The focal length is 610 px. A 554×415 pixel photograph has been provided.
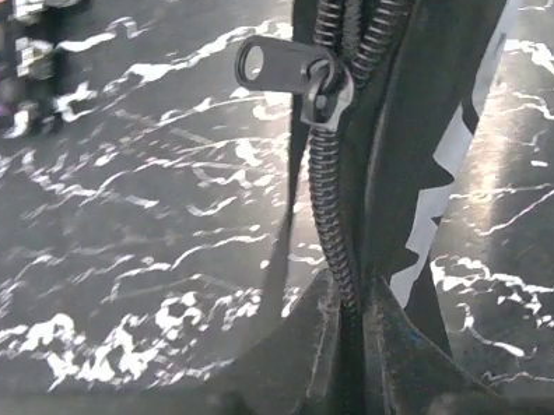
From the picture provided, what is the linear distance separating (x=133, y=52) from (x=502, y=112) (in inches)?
9.69

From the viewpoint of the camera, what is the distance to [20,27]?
0.433 m

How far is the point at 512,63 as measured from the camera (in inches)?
12.75

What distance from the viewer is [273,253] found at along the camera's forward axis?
0.400 m

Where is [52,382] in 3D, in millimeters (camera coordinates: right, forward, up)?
(-171, 493, -135)

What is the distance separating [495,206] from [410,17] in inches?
10.27

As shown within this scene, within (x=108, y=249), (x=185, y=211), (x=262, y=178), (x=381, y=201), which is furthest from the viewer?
(x=108, y=249)

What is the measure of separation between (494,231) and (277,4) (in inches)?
7.48

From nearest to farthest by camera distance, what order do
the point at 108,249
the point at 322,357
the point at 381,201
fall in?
the point at 322,357 → the point at 381,201 → the point at 108,249

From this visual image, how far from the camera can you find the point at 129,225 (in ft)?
1.457

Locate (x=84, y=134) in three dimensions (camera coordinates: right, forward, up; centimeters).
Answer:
(-13.3, 44.9, 5.1)

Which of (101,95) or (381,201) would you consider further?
(101,95)

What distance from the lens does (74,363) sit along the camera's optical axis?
0.482 meters

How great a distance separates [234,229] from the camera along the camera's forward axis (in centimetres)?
41.0

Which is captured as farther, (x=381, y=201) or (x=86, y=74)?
(x=86, y=74)

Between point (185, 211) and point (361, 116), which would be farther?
point (185, 211)

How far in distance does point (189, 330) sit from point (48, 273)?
0.124 m

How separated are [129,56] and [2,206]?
0.161 meters

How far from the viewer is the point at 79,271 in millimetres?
468

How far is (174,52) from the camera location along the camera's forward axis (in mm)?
411

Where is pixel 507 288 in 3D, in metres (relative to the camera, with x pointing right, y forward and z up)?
(0.135, 0.341, -0.048)

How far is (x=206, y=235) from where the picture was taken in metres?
0.419
